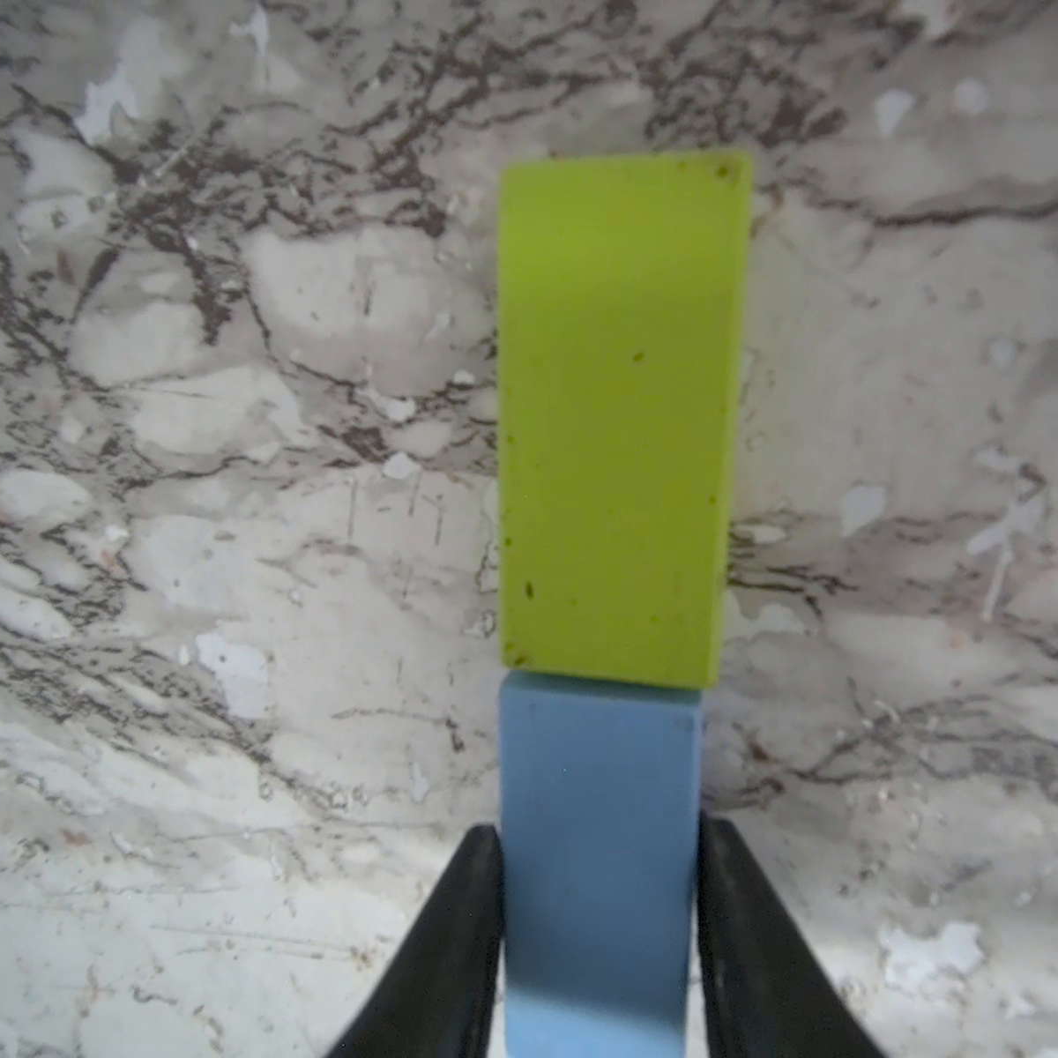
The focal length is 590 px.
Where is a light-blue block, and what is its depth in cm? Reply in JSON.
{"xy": [599, 743], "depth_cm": 7.9}
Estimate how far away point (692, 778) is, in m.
0.078
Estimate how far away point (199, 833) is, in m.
0.118
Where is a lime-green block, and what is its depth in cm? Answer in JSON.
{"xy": [605, 277], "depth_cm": 7.1}
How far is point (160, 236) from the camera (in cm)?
9.5
